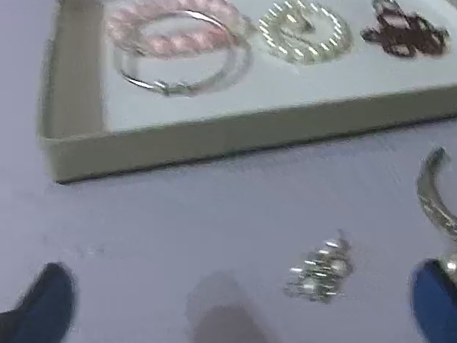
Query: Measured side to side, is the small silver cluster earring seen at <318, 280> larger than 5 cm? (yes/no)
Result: no
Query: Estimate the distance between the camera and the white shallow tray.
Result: Roughly 17.9 cm.
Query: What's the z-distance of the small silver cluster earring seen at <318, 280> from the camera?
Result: It's about 16.3 cm away.
